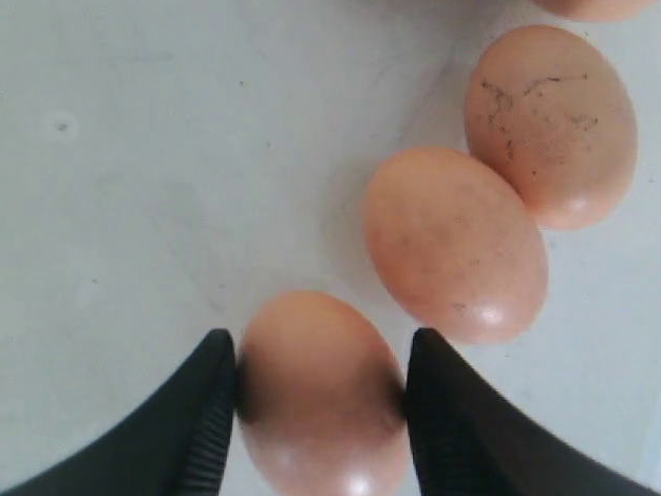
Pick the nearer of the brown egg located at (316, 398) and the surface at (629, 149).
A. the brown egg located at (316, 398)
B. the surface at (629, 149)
A
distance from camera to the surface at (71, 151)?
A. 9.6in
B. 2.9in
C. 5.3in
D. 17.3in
C
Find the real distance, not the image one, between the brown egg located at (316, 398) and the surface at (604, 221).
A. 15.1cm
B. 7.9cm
A
